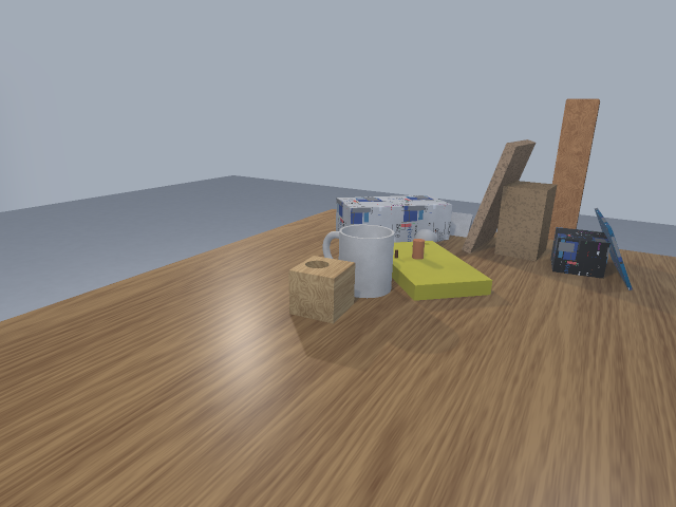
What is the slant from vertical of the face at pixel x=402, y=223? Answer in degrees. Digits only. 0
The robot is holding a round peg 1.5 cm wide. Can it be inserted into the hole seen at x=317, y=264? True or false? true
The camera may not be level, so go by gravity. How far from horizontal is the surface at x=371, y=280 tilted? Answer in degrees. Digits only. 90
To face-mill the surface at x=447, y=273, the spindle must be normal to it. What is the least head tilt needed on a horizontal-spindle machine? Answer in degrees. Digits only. 90
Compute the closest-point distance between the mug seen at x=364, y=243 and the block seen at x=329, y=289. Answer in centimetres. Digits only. 2.1
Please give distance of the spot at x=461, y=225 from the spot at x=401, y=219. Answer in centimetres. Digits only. 14.6
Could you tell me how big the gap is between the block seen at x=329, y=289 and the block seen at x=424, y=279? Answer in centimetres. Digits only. 7.7
